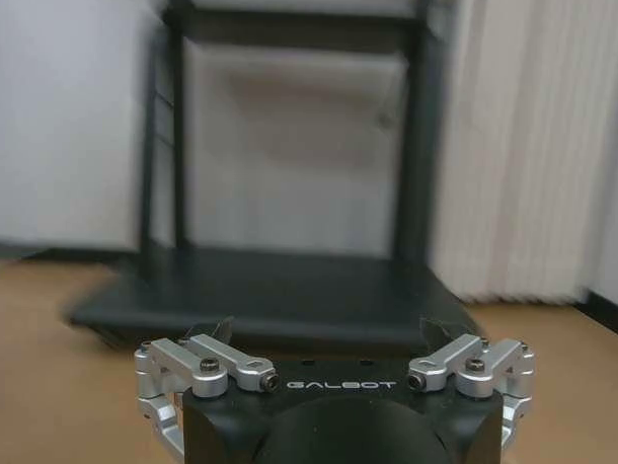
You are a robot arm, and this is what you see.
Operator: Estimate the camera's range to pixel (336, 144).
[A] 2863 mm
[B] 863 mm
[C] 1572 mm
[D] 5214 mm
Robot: [B]
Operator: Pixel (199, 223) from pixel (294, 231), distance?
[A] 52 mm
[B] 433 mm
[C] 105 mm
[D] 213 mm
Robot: [D]
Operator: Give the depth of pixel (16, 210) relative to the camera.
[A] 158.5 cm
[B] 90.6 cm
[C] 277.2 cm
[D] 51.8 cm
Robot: [B]
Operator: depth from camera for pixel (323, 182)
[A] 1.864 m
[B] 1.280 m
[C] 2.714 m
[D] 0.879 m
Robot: [D]
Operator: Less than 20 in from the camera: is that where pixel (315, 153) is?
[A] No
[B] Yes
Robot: [A]
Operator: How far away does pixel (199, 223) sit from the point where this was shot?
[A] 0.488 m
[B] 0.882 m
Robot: [B]
